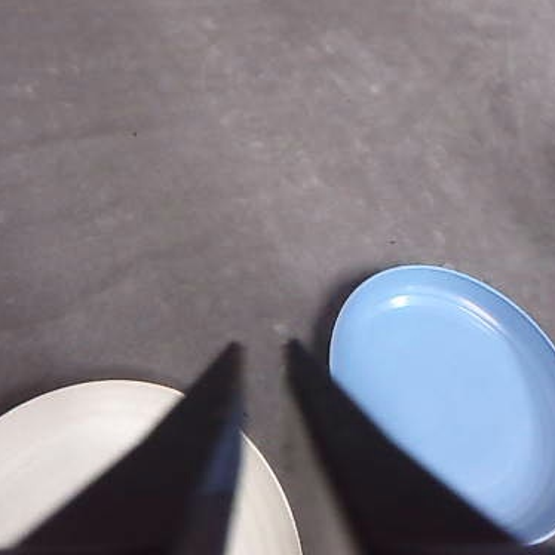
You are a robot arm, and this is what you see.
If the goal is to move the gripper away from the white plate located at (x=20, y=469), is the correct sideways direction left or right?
right
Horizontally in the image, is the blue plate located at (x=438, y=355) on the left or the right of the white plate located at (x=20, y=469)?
right
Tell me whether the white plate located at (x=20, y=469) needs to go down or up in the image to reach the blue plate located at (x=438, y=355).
up
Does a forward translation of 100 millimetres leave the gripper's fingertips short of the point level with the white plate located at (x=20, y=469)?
Yes.
